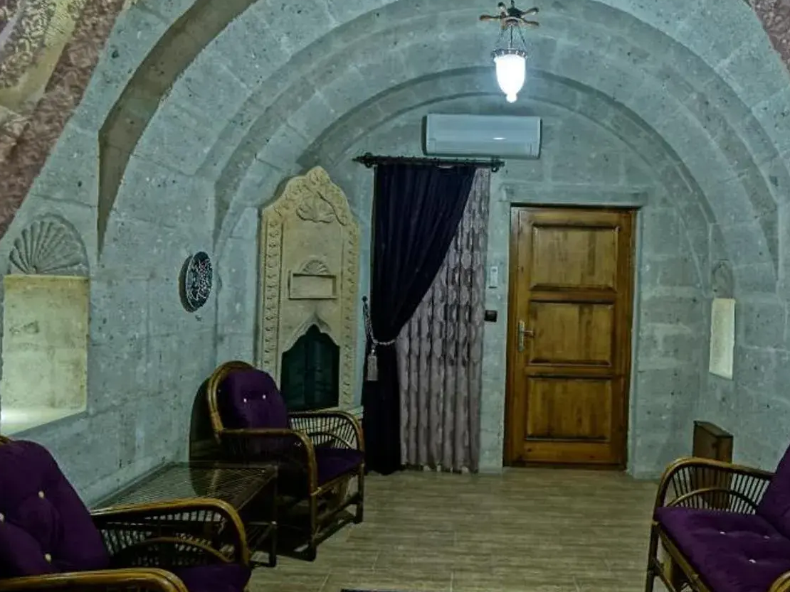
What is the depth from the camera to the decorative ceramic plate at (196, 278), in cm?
477.3
